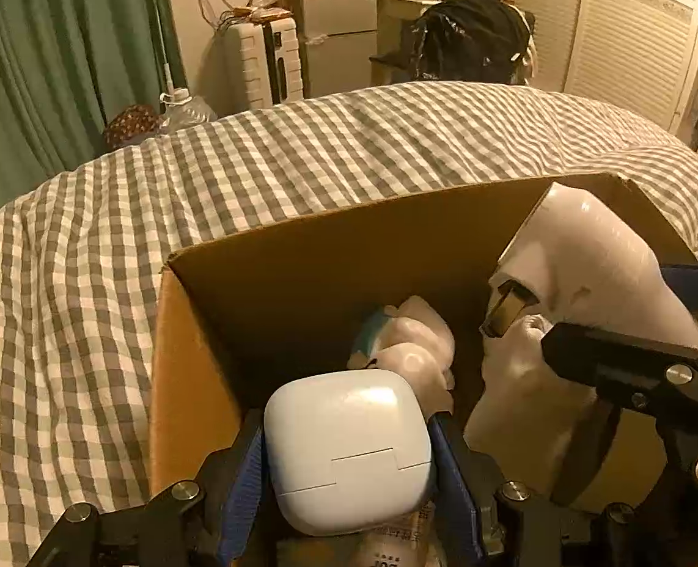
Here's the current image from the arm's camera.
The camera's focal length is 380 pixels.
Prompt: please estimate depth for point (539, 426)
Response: Roughly 0.133 meters.

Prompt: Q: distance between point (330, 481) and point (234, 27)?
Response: 1.817 meters or so.

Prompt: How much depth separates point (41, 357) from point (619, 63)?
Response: The gap is 1.406 meters.

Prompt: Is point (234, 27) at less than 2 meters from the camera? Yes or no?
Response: yes

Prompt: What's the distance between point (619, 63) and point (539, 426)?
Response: Looks like 2.598 meters.

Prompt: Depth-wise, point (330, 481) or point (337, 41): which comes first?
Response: Point (330, 481) is nearer.

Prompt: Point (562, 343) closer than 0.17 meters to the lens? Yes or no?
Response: yes

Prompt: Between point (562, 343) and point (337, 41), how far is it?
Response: Roughly 1.908 meters in a straight line.

